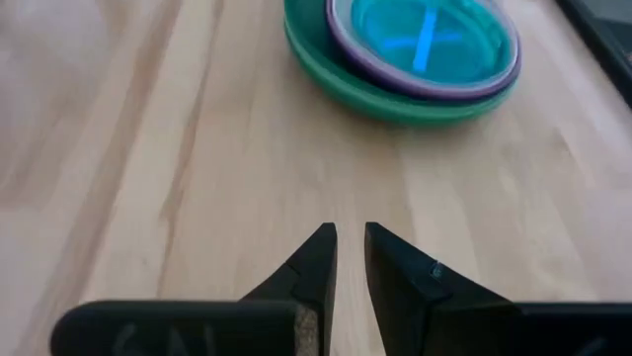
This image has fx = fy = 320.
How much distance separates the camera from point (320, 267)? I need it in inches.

2.8

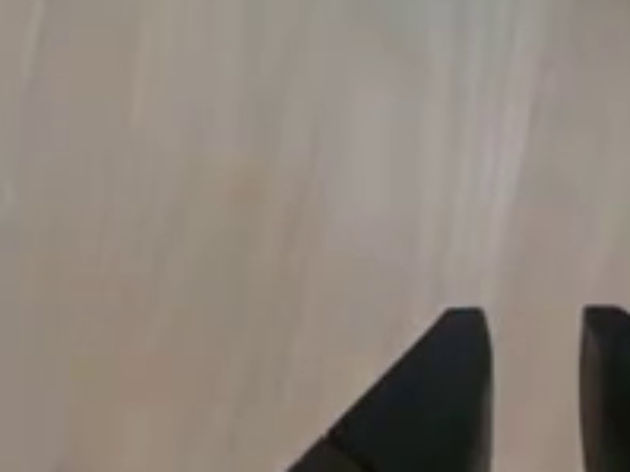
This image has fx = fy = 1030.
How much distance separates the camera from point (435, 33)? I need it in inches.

9.5

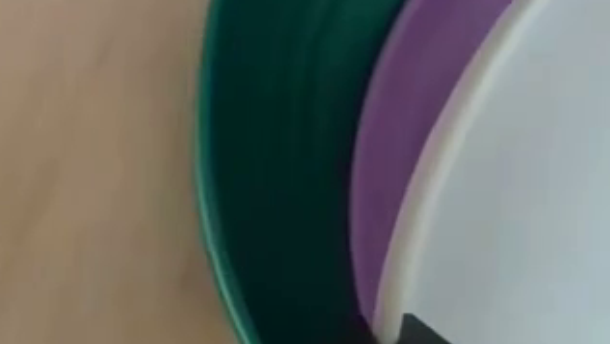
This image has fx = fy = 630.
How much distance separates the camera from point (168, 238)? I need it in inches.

7.8

